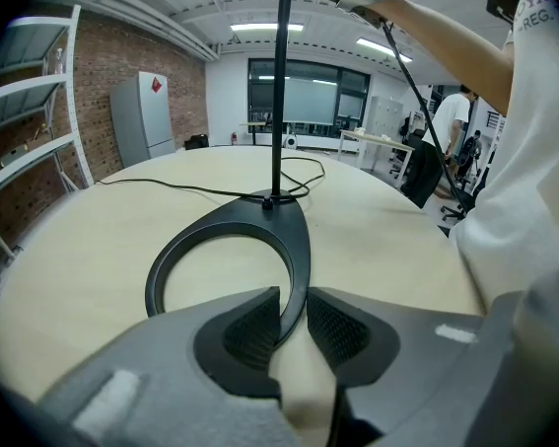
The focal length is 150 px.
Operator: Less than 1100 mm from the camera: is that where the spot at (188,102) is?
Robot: no
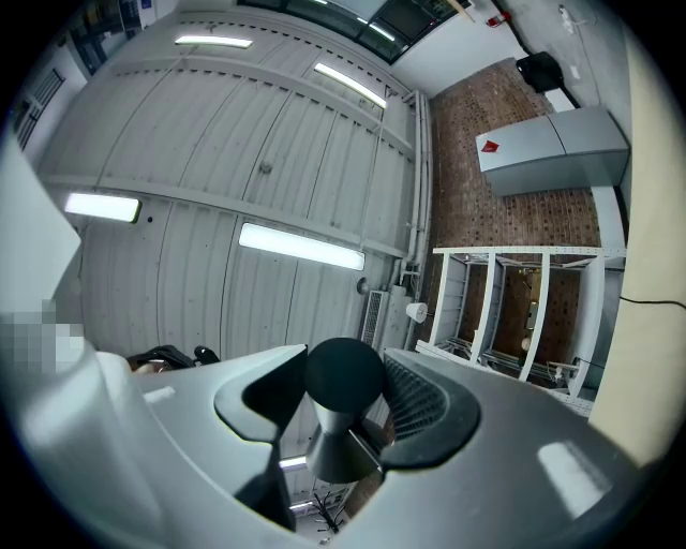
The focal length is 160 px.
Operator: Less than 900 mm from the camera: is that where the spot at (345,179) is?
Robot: no
